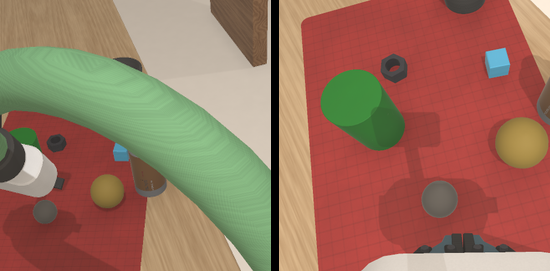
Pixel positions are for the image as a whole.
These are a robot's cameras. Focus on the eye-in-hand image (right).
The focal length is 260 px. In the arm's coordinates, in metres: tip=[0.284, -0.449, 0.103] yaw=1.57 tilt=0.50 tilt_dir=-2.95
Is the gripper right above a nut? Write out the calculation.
Nut: pixel (392, 63)
Going straight down, the gripper lands at: (467, 233)
Gap right in the picture: about -0.097 m
Gap up in the picture: about 0.225 m
Picture right, in the arm's axes = (cos(yaw), sin(yaw)) = (cos(1.57), sin(1.57)) = (0.001, 1.000)
Picture up, in the arm's axes = (-sin(yaw), cos(yaw)) = (-1.000, 0.001)
Move = gap right * picture right + gap up * picture up = -0.097 * (0.001, 1.000) + 0.225 * (-1.000, 0.001) = (-0.225, -0.097) m
Goal = tip + move = (0.284, -0.449) + (-0.225, -0.097) = (0.059, -0.546) m
Distance to move = sqrt((-0.225)^2 + (-0.097)^2) = 0.245 m
Lined up (within 0.02 m)? 0.245 >= 0.02, so no
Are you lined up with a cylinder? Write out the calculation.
Cylinder: pixel (362, 109)
Going straight down, the gripper lands at: (467, 233)
Gap right in the picture: about -0.094 m
Gap up in the picture: about 0.117 m
Picture right, in the arm's axes = (cos(yaw), sin(yaw)) = (cos(1.57), sin(1.57)) = (0.001, 1.000)
Picture up, in the arm's axes = (-sin(yaw), cos(yaw)) = (-1.000, 0.001)
Move = gap right * picture right + gap up * picture up = -0.094 * (0.001, 1.000) + 0.117 * (-1.000, 0.001) = (-0.117, -0.094) m
Goal = tip + move = (0.284, -0.449) + (-0.117, -0.094) = (0.167, -0.543) m
Distance to move = sqrt((-0.117)^2 + (-0.094)^2) = 0.150 m
Lined up (within 0.02 m)? 0.150 >= 0.02, so no
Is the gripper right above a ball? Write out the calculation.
Ball: pixel (439, 198)
Going straight down, the gripper lands at: (467, 233)
Gap right in the picture: about -0.026 m
Gap up in the picture: about 0.036 m
Picture right, in the arm's axes = (cos(yaw), sin(yaw)) = (cos(1.57), sin(1.57)) = (0.001, 1.000)
Picture up, in the arm's axes = (-sin(yaw), cos(yaw)) = (-1.000, 0.001)
Move = gap right * picture right + gap up * picture up = -0.026 * (0.001, 1.000) + 0.036 * (-1.000, 0.001) = (-0.036, -0.026) m
Goal = tip + move = (0.284, -0.449) + (-0.036, -0.026) = (0.248, -0.475) m
Distance to move = sqrt((-0.036)^2 + (-0.026)^2) = 0.044 m
Lined up (within 0.02 m)? 0.044 >= 0.02, so no
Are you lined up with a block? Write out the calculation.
Block: pixel (497, 62)
Going straight down, the gripper lands at: (467, 233)
Gap right in the picture: about 0.046 m
Gap up in the picture: about 0.202 m
Picture right, in the arm's axes = (cos(yaw), sin(yaw)) = (cos(1.57), sin(1.57)) = (0.001, 1.000)
Picture up, in the arm's axes = (-sin(yaw), cos(yaw)) = (-1.000, 0.001)
Move = gap right * picture right + gap up * picture up = 0.046 * (0.001, 1.000) + 0.202 * (-1.000, 0.001) = (-0.202, 0.046) m
Goal = tip + move = (0.284, -0.449) + (-0.202, 0.046) = (0.082, -0.403) m
Distance to move = sqrt((-0.202)^2 + 0.046^2) = 0.207 m
Lined up (within 0.02 m)? 0.207 >= 0.02, so no
